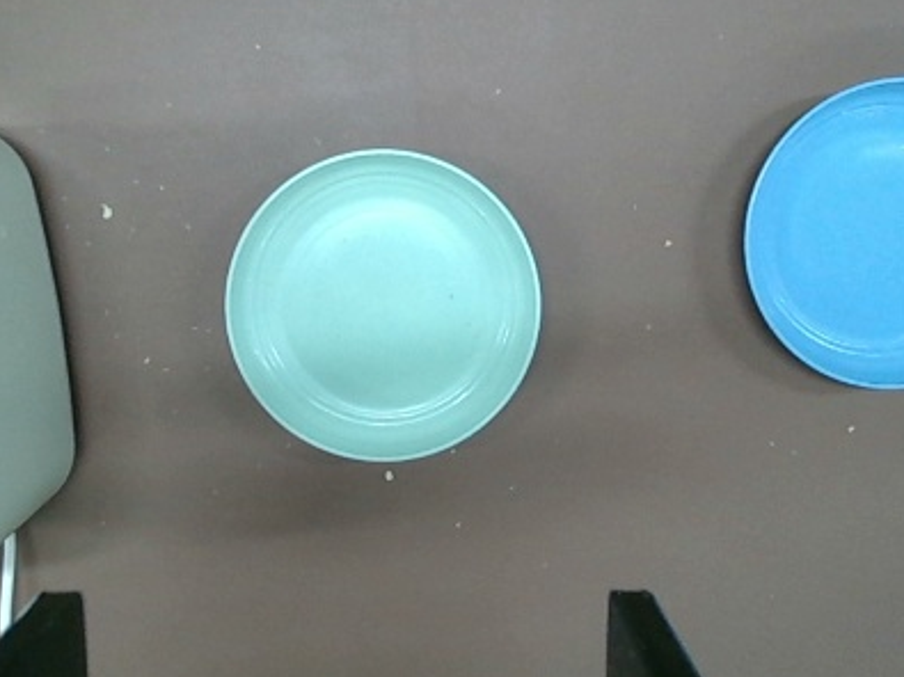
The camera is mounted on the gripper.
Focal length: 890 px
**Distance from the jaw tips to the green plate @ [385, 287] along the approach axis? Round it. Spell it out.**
forty-two centimetres

